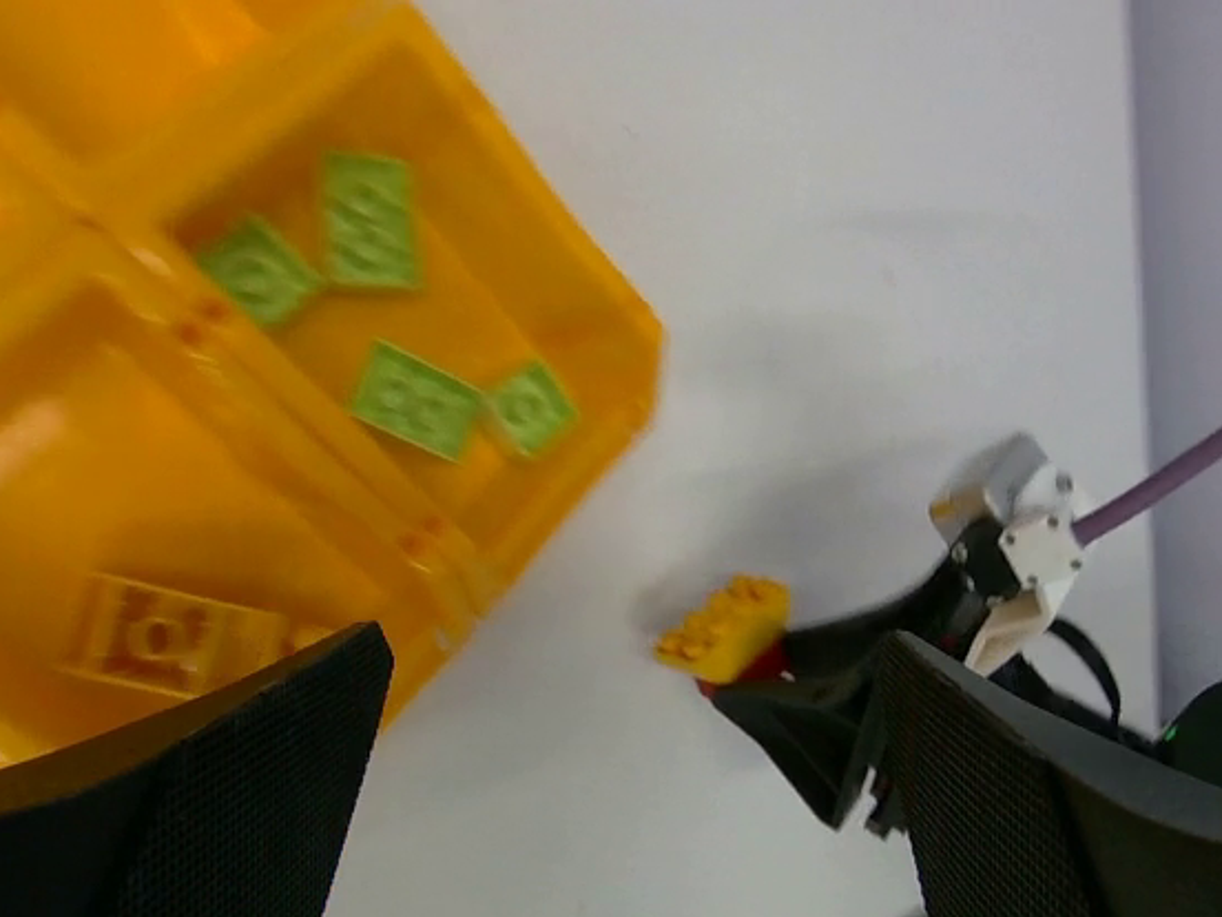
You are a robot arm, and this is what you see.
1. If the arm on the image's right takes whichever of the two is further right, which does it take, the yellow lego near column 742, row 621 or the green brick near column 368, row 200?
The yellow lego
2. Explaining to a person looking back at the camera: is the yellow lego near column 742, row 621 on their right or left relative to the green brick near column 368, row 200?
Left
